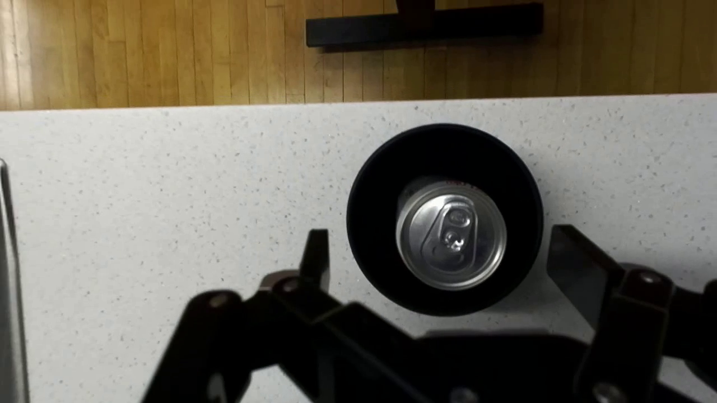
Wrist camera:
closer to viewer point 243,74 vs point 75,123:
point 75,123
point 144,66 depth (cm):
129.5
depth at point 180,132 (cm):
34.9
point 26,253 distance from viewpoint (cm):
38.5
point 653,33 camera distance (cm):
103.2
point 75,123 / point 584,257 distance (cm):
40.9
